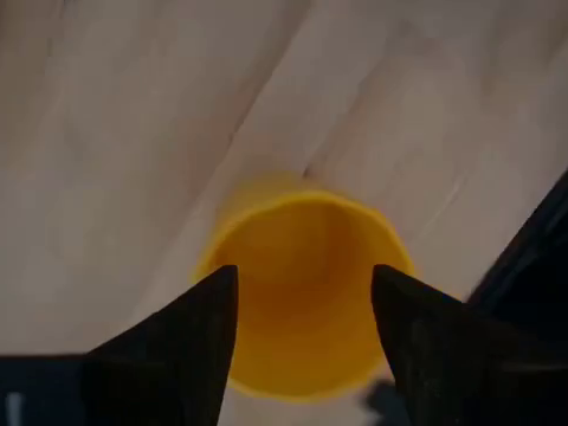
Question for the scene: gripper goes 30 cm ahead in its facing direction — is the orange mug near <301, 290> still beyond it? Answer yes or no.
No.
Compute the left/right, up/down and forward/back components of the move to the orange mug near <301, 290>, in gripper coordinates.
Right 0.5 cm, then down 6.7 cm, then forward 10.8 cm.
